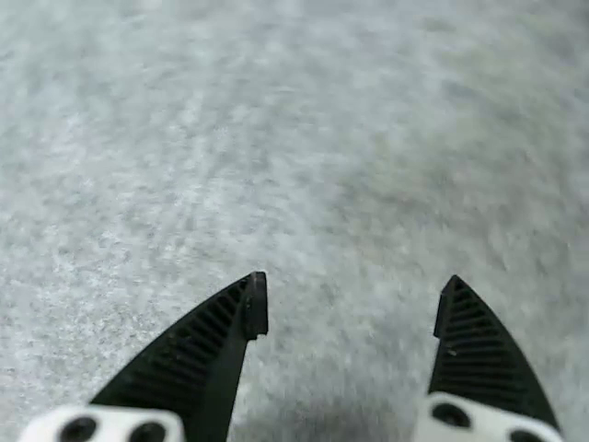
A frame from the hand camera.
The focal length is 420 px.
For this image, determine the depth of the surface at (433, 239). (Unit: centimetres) 19.1
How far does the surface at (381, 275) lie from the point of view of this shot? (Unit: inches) 7.8
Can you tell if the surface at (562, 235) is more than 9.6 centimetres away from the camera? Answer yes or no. Yes.
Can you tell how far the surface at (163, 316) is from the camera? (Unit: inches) 8.2
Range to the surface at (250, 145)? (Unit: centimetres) 18.8
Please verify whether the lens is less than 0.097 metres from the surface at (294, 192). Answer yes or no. No.
